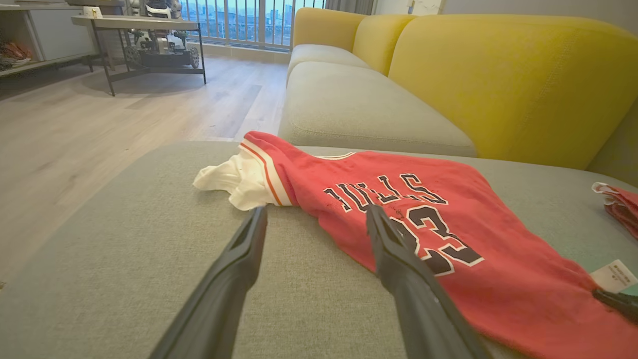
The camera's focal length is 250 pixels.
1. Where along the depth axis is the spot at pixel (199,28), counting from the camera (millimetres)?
1979
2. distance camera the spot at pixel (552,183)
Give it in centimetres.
44.5
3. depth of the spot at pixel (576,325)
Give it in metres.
0.198
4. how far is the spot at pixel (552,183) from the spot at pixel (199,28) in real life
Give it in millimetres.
2370
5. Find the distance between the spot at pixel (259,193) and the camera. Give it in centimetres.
29.2
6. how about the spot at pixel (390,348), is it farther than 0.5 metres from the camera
No.
